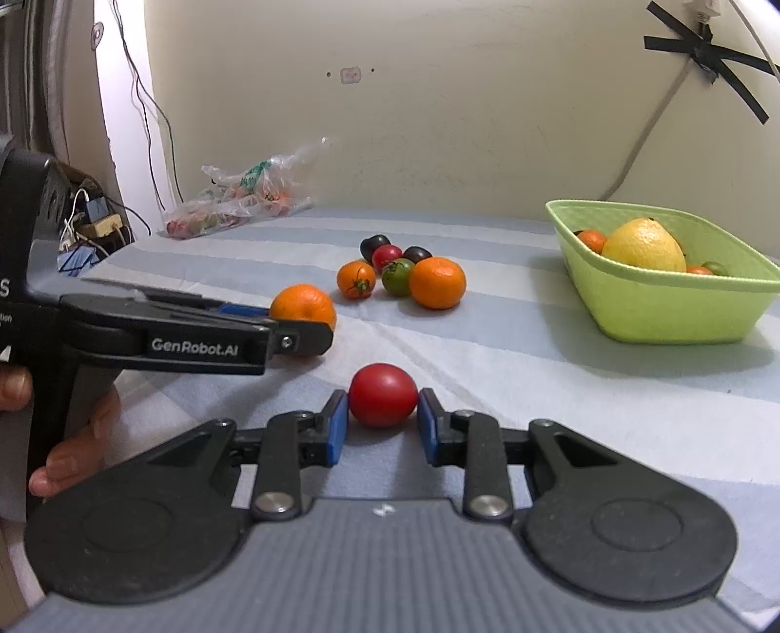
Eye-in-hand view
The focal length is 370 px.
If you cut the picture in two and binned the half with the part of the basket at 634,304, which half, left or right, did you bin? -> right
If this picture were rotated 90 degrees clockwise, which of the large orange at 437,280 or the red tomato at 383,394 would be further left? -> the red tomato
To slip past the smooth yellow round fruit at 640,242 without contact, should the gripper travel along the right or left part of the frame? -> left
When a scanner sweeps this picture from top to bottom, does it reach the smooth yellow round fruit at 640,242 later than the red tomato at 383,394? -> no
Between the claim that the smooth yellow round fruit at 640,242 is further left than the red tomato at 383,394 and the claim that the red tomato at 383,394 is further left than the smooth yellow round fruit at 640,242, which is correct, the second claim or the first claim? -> the second claim
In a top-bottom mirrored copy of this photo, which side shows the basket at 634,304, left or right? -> right
